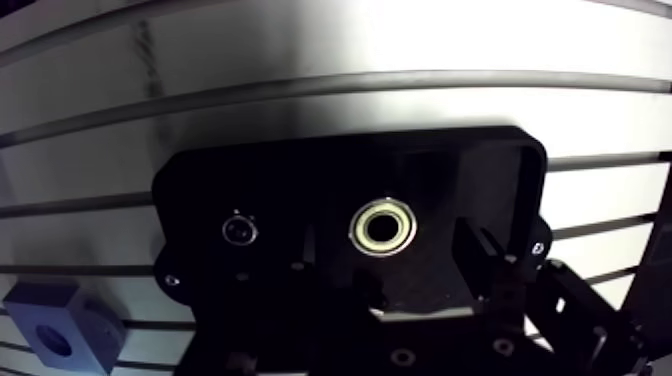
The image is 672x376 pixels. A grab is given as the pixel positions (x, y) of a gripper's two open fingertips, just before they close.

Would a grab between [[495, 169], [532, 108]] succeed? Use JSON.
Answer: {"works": true}

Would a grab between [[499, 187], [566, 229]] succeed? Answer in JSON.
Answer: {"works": true}

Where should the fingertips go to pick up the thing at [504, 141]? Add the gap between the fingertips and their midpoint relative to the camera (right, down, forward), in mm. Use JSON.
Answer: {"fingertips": [[476, 173], [519, 101]], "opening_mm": 43, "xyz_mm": [88, -27, 175]}

